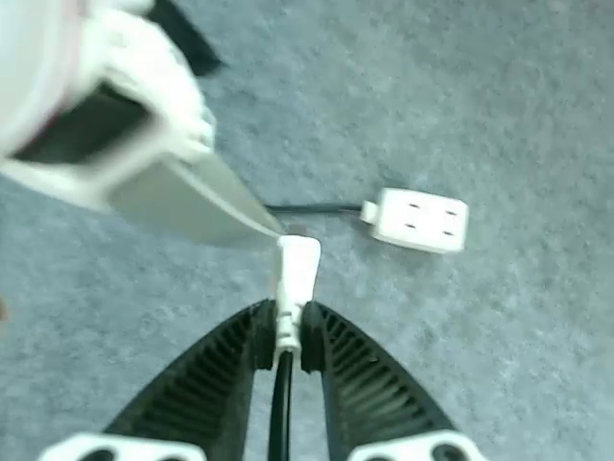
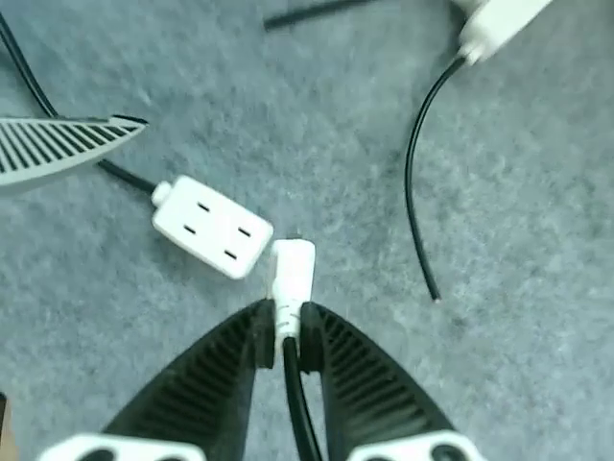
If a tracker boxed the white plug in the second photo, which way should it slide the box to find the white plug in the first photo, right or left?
right
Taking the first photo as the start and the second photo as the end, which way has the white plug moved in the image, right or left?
left
